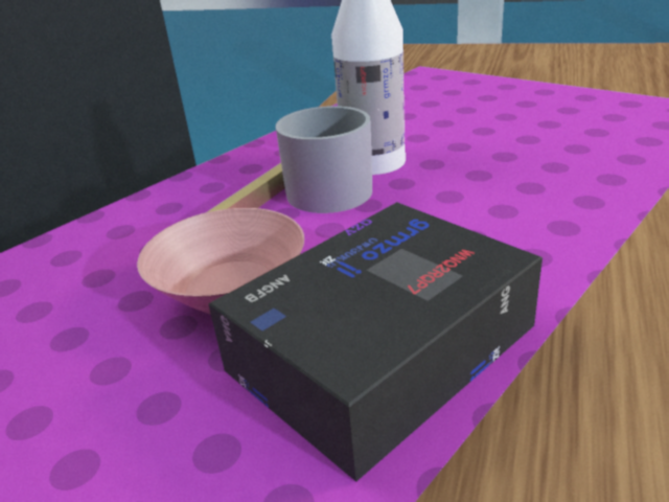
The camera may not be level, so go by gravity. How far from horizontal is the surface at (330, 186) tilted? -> Approximately 88°
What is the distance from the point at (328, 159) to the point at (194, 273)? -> Approximately 0.111 m
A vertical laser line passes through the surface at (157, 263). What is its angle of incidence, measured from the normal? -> Approximately 54°
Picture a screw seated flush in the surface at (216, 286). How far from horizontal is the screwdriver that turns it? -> Approximately 90°
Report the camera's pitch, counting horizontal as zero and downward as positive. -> Approximately 32°
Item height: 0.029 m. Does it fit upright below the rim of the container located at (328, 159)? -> Yes
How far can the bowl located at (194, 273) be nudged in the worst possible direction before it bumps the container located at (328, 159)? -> Approximately 0.052 m
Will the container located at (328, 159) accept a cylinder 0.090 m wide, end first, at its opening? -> No
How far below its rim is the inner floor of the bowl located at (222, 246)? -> Approximately 0.025 m
